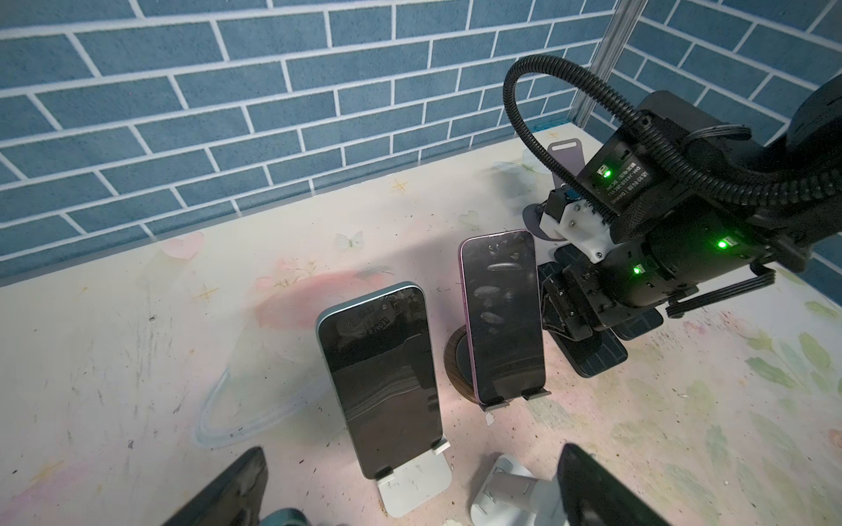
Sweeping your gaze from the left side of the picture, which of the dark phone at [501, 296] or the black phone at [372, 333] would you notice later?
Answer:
the dark phone
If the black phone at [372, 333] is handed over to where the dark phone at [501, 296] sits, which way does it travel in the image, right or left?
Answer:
right
